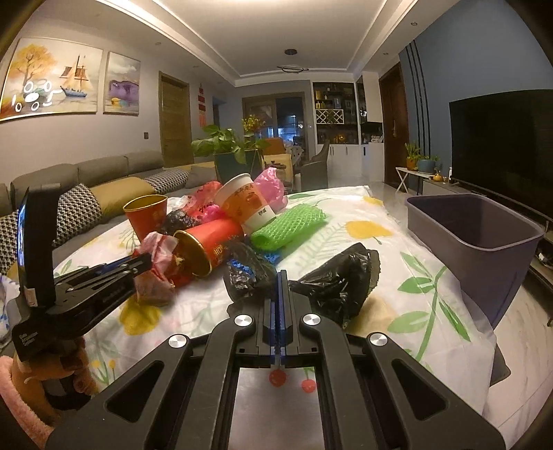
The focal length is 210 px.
Operator: Find the distance between the spot at (109, 151) and the camera. Roughly is fine.
Robot: 161 cm
Operator: Which is farther out, the spot at (421, 308) or the spot at (190, 273)?
Robot: the spot at (190, 273)
Operator: I'm trying to figure out how much farther back the spot at (218, 97) is than the spot at (110, 142). Any idea? Roughly is fine.
Robot: 252 cm
Operator: how far the spot at (216, 290) from the spot at (241, 172)
Roughly is fine.
Robot: 60 cm
Operator: Find the distance between the spot at (216, 290) and the camera. Roughly is fine.
Robot: 21 cm
Operator: Estimate how far the spot at (218, 97) lies from the spot at (421, 308) in the physical scene. Roughly is fine.
Robot: 526 cm
